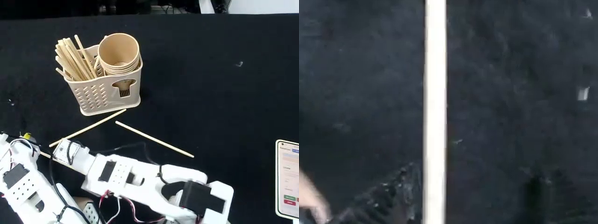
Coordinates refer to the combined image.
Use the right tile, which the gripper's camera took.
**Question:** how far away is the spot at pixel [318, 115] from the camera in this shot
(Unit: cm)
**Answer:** 12.1 cm.

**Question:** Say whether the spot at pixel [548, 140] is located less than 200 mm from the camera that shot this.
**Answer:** Yes.

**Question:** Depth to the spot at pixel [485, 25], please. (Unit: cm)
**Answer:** 11.1 cm.

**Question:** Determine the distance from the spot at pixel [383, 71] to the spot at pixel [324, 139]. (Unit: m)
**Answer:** 0.034 m.

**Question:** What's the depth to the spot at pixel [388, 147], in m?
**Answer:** 0.122 m.

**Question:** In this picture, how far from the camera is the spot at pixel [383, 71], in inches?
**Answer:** 4.5 in.

